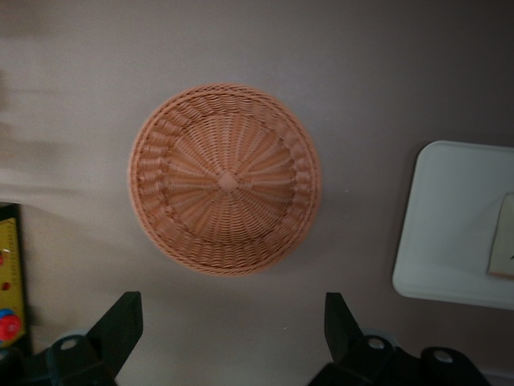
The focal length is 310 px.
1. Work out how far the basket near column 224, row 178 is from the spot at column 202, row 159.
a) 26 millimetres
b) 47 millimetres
b) 47 millimetres
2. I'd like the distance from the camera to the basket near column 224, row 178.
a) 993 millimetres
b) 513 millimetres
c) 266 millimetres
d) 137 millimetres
b) 513 millimetres
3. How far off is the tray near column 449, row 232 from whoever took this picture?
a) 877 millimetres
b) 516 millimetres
b) 516 millimetres
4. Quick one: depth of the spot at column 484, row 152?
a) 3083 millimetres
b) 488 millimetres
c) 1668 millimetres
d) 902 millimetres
b) 488 millimetres
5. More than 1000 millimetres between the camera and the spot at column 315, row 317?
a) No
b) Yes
a) No
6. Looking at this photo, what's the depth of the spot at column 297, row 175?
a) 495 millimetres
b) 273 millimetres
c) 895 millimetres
a) 495 millimetres
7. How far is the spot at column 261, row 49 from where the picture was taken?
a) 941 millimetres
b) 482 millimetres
b) 482 millimetres
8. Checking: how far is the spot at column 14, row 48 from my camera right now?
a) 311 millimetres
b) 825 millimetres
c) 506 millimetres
c) 506 millimetres
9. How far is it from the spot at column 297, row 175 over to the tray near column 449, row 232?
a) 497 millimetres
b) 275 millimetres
b) 275 millimetres
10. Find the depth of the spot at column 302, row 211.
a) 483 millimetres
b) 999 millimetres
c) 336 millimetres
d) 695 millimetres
a) 483 millimetres
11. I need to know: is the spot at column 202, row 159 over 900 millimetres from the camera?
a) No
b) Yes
a) No
